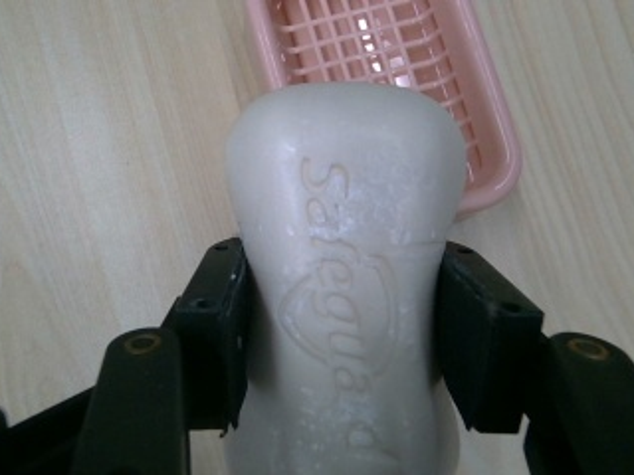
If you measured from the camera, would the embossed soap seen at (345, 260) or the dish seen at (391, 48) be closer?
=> The embossed soap.
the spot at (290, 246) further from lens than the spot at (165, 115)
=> No.
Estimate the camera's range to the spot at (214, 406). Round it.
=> 7 cm.
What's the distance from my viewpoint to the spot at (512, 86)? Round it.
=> 20 cm.
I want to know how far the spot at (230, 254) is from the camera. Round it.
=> 9 cm.
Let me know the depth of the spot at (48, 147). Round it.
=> 18 cm.
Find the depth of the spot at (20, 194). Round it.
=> 18 cm.
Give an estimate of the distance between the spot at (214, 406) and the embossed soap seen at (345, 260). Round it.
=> 3 cm.
